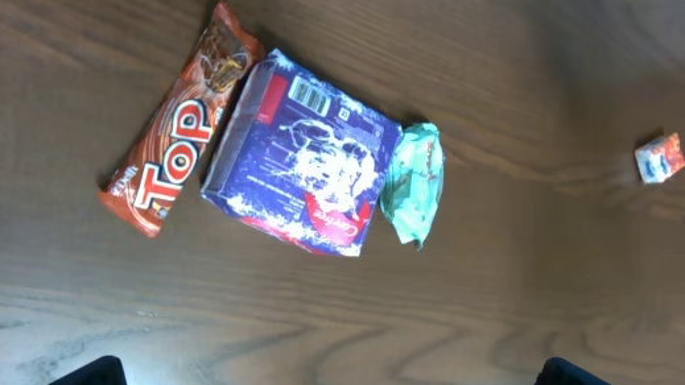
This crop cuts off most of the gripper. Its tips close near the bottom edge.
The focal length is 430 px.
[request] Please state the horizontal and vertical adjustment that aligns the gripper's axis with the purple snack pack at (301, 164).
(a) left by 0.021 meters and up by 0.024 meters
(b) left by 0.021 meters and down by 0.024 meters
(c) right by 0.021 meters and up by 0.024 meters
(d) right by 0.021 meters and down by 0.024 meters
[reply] b
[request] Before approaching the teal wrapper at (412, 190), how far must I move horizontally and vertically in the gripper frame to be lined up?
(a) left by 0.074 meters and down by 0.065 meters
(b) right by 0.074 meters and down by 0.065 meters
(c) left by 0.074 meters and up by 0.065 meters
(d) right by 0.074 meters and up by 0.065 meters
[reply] b
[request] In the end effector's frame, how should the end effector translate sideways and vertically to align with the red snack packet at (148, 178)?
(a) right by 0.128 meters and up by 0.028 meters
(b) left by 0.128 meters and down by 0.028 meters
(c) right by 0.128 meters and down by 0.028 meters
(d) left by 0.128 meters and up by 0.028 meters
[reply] b
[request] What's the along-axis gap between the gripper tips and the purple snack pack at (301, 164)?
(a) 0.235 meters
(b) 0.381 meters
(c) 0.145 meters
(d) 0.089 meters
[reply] a
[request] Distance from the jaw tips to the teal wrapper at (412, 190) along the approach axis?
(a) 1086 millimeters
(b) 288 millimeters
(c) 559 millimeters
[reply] b
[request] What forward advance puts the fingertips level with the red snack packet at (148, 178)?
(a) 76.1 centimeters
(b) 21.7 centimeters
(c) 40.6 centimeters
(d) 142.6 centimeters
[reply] b
